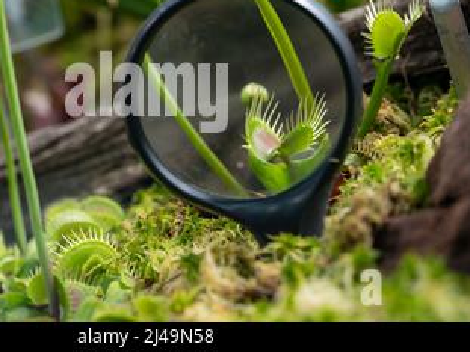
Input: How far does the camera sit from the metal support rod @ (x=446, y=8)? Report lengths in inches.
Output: approximately 22.0in
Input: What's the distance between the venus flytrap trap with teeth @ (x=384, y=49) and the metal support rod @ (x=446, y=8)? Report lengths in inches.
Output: approximately 1.1in
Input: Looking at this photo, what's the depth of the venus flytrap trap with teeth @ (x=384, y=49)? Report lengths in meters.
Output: approximately 0.561m
